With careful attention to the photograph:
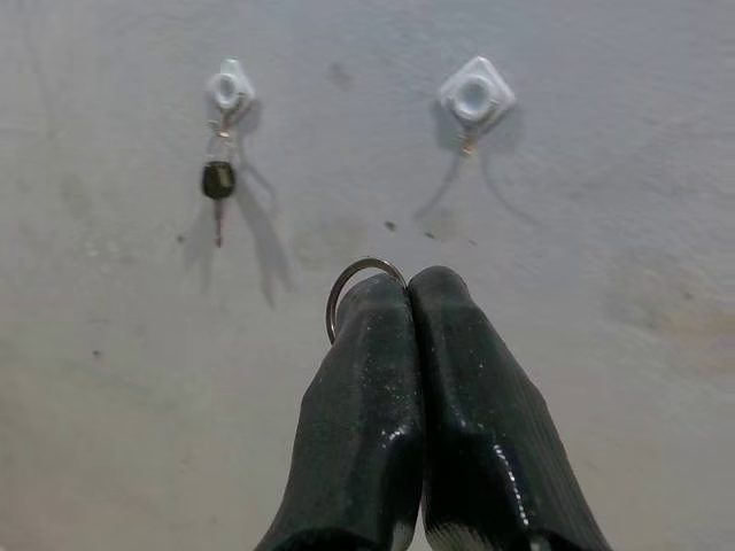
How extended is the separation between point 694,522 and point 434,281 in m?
0.402

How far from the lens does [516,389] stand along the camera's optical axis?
0.203ft

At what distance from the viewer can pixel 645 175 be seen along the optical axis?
310mm

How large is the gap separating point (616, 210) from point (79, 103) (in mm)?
570

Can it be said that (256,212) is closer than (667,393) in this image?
No

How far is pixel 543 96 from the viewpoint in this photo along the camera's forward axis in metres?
0.325

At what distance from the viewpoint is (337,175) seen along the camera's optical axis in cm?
41.2

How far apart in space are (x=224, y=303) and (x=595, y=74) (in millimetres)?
407

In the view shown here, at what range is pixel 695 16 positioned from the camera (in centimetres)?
27.9

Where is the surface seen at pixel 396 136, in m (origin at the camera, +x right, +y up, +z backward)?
(0.027, 0.112, -0.379)

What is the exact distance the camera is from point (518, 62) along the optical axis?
327 mm

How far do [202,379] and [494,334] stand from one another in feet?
1.814

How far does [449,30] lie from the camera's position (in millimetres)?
342

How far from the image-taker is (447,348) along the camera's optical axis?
6.8cm

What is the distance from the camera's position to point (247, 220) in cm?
46.8

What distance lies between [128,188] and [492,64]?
16.53 inches

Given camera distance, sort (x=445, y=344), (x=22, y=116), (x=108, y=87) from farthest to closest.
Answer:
(x=22, y=116), (x=108, y=87), (x=445, y=344)

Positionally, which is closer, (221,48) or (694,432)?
(694,432)

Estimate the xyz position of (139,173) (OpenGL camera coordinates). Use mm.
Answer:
(-252, 111, -519)

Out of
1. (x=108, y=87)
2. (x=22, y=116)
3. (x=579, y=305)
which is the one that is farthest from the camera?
(x=22, y=116)

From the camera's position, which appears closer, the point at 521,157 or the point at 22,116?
the point at 521,157

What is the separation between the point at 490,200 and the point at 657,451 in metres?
0.230

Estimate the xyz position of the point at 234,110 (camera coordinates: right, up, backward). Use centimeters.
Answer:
(-12.2, 15.3, -43.5)
